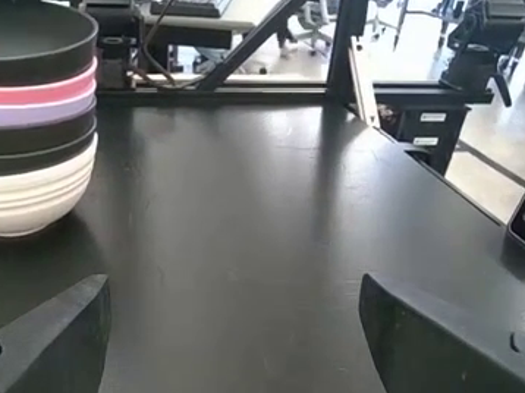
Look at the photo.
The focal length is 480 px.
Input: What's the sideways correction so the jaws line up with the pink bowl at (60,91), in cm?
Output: left by 10.4
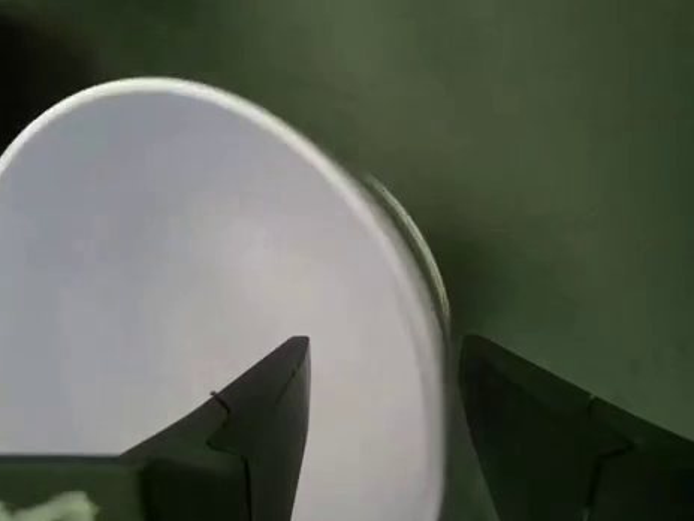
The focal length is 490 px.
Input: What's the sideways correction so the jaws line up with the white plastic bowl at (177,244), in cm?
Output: left by 7.5
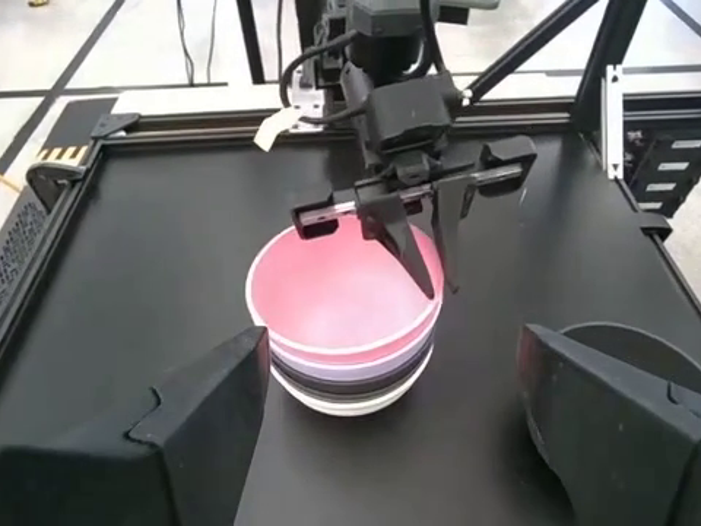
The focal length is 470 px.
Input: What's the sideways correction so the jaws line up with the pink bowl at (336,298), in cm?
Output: left by 2.7
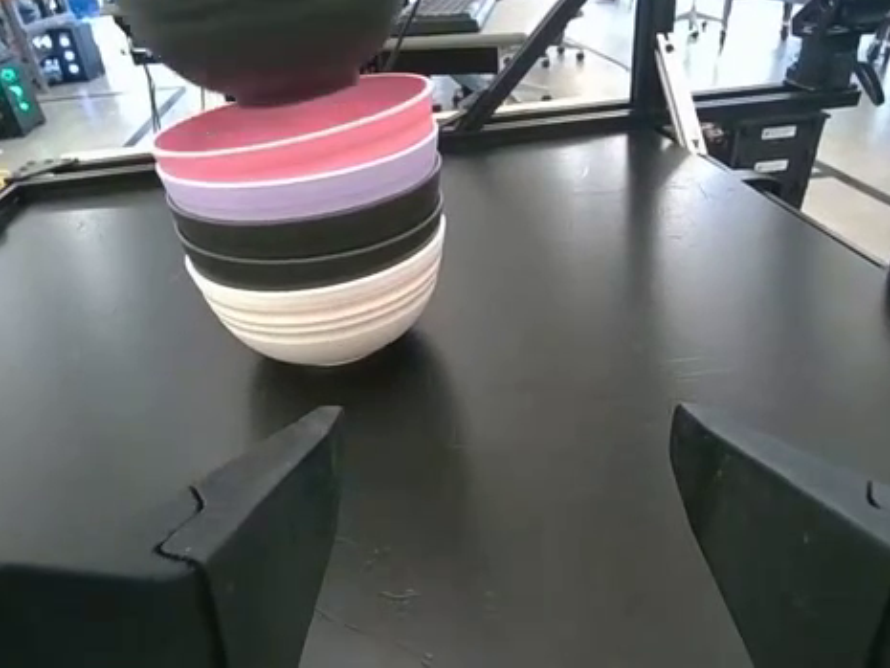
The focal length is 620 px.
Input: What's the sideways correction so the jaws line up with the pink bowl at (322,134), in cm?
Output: left by 6.8
